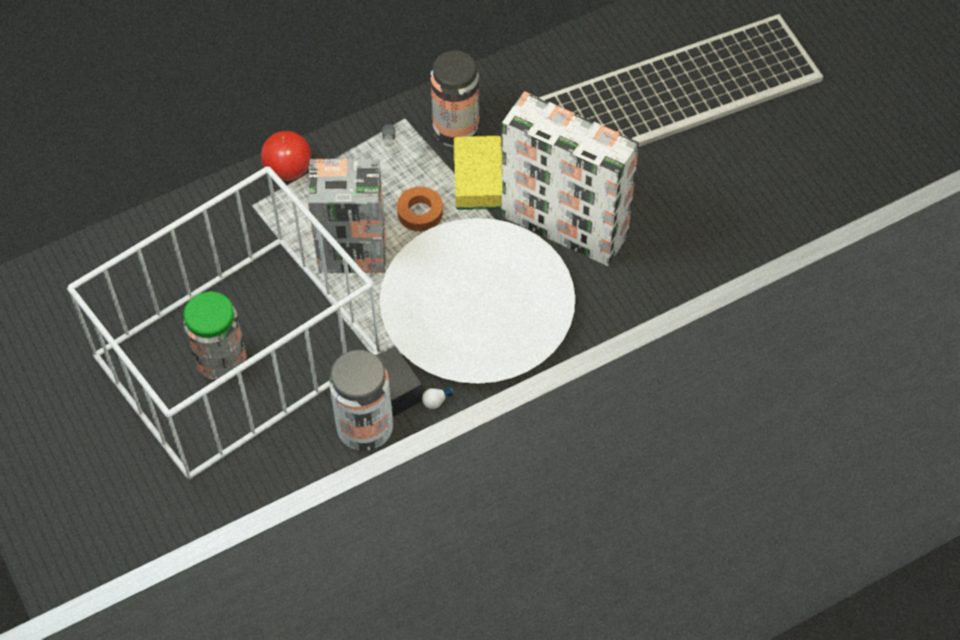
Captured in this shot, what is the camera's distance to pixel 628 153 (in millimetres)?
2142

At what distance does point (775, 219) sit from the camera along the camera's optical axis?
92.25 inches

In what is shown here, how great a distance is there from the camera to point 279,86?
3.244 meters

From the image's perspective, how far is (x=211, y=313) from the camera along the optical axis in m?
2.127

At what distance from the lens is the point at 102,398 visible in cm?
220.0

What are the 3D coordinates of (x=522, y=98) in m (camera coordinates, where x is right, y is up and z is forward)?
(0.055, 0.284, 2.189)

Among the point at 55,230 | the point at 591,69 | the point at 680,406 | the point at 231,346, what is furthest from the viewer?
the point at 55,230

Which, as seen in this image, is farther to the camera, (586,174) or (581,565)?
(586,174)

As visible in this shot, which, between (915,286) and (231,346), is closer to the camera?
(915,286)

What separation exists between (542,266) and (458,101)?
0.834 ft

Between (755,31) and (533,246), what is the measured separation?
0.505 metres

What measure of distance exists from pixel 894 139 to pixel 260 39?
1.379 metres

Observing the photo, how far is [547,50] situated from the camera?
2.504m

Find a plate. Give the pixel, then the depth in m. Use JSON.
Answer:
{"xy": [477, 300], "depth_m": 2.271}

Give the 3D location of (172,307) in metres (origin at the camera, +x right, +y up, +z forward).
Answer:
(-0.408, 0.017, 2.264)

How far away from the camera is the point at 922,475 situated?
2376 mm

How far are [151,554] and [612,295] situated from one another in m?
0.689

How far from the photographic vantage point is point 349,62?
128.91 inches
